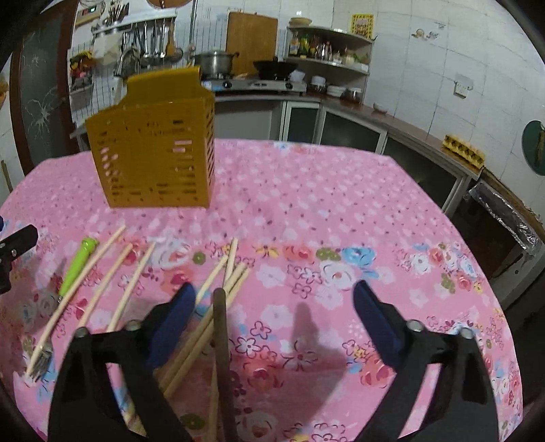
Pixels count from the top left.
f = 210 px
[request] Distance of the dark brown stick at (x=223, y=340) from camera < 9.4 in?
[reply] yes
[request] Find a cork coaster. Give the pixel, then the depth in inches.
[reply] can't see any cork coaster
